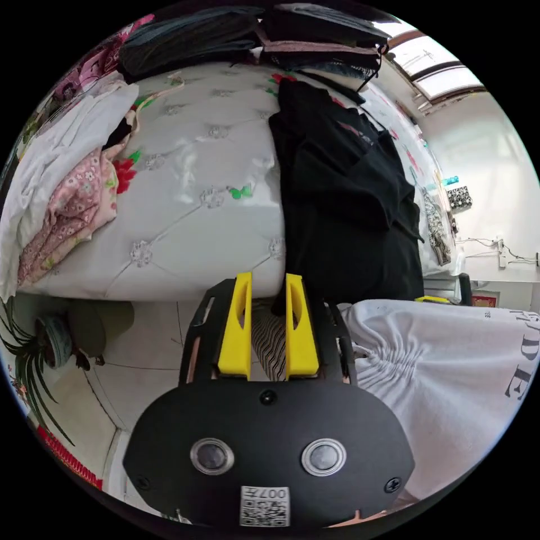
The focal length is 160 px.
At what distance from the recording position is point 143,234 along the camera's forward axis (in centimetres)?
16.1

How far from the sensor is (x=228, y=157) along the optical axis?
0.672ft

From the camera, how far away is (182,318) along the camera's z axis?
85.4cm

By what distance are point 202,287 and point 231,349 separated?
0.514 feet

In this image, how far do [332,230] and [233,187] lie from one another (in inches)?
6.84

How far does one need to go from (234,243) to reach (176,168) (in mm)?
149

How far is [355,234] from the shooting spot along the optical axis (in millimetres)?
271

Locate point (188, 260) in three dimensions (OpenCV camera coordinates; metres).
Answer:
(-0.106, -0.018, 0.185)

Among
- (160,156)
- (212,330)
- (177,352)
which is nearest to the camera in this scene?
(212,330)

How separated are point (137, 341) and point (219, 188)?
1119 mm

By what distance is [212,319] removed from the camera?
0.265ft

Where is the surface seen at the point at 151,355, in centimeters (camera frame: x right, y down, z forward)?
(-79.1, 53.2, 77.1)

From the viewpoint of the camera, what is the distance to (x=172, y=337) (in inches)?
32.76

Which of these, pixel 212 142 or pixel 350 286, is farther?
pixel 350 286

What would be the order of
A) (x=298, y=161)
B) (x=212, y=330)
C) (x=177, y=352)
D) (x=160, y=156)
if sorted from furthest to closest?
(x=177, y=352) → (x=298, y=161) → (x=160, y=156) → (x=212, y=330)

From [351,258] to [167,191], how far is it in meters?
0.32

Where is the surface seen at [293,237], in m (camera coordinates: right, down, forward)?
(0.032, -0.055, 0.230)

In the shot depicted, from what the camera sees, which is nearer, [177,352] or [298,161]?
[298,161]

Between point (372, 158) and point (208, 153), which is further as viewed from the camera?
point (372, 158)

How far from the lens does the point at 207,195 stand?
7.58 inches

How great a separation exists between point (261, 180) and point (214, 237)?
11.8 cm

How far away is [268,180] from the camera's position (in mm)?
227

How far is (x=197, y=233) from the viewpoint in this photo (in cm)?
18.7
